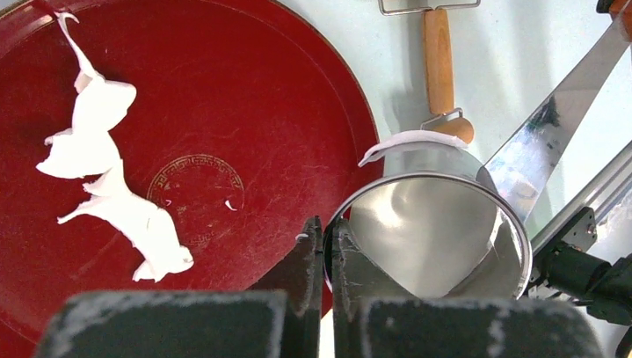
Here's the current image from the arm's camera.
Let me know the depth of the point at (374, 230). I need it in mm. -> 162 mm
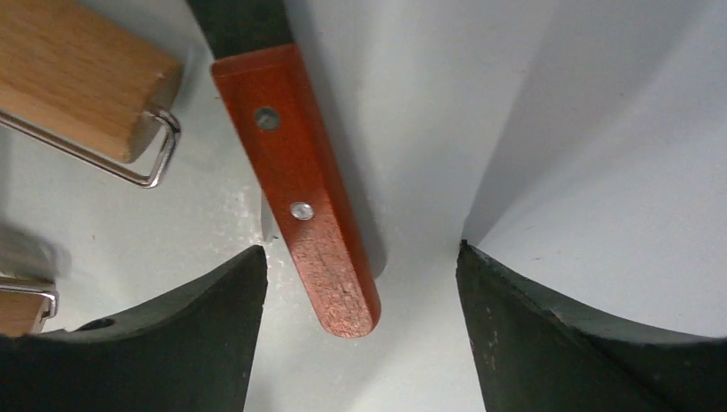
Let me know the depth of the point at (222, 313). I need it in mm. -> 94 mm
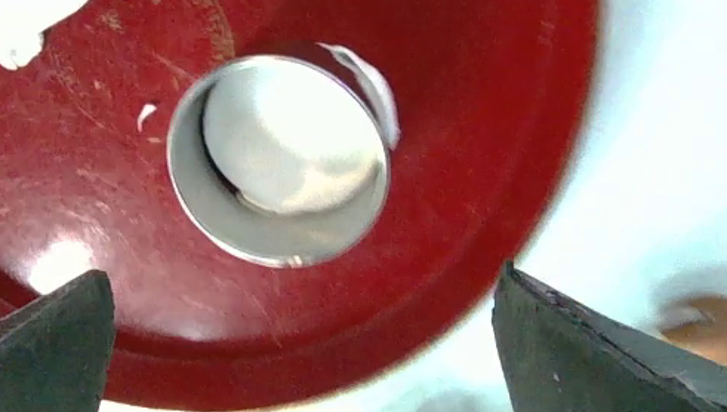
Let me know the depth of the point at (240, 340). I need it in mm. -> 274 mm
